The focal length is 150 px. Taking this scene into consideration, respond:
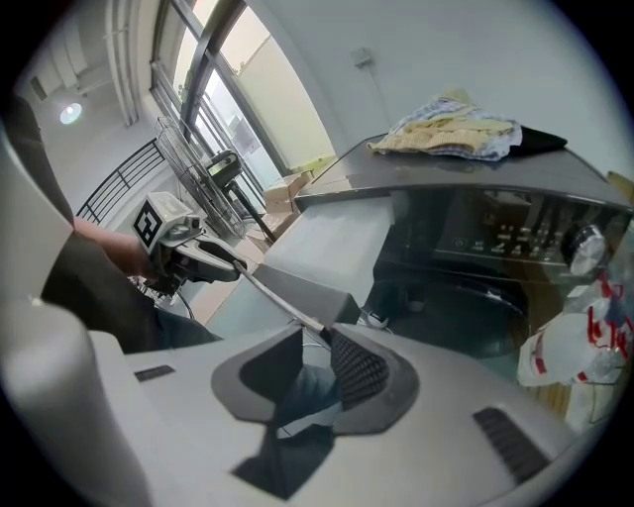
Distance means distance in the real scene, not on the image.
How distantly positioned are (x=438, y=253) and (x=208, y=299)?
263.3cm

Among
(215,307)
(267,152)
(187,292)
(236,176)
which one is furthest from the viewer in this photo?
(187,292)

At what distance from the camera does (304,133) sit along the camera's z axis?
1.20m

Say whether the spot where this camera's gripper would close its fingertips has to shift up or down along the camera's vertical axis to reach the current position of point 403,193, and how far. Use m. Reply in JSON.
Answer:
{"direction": "up", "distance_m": 0.124}

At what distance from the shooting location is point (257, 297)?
1520mm

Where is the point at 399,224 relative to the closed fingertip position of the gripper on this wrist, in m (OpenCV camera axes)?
(0.124, -0.092, 0.086)

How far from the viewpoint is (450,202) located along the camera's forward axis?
129 millimetres

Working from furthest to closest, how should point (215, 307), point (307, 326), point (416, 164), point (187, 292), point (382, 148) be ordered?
point (187, 292) → point (215, 307) → point (382, 148) → point (416, 164) → point (307, 326)

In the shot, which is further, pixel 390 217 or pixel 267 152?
pixel 267 152

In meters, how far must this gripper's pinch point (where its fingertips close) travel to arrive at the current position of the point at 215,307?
2.22

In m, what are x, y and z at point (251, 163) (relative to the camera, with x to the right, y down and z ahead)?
(-0.958, -1.295, 1.900)

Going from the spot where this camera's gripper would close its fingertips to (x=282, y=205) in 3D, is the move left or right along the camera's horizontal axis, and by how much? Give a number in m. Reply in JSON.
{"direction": "left", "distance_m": 0.314}

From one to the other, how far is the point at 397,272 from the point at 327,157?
1420 mm

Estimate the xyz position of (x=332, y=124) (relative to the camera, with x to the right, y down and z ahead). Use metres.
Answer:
(0.093, -0.763, 0.728)

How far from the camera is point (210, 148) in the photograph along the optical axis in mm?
2063

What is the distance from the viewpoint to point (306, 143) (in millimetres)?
1283

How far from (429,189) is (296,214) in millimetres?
1251

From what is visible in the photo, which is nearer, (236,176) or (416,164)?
(416,164)

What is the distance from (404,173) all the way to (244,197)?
0.83 metres

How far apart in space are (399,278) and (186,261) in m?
0.35

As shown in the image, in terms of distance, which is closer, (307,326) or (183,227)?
(307,326)

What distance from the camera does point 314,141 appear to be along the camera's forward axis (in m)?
1.22

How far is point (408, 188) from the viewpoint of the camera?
0.498 ft

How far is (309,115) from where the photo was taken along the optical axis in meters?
1.03

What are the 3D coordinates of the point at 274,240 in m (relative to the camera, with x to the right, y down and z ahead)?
(-0.280, -0.082, 0.981)

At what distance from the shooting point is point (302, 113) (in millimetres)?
1036

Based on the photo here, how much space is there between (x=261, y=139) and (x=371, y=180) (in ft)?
6.12
